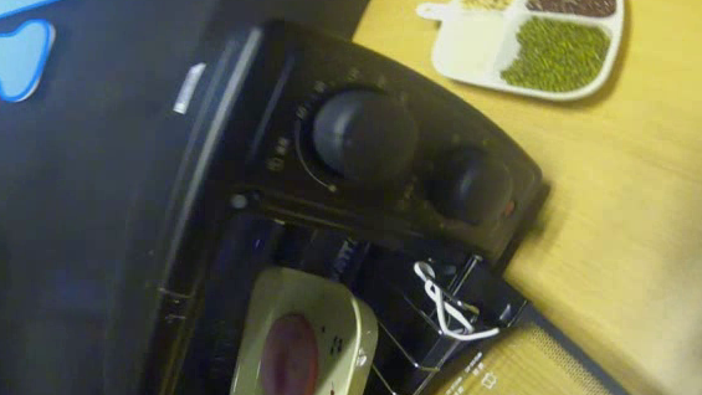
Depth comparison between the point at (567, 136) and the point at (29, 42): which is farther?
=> the point at (29, 42)
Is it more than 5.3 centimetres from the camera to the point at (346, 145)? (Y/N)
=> Y
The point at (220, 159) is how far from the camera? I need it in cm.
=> about 12 centimetres
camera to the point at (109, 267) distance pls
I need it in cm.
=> about 49 centimetres
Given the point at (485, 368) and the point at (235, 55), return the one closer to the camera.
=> the point at (235, 55)
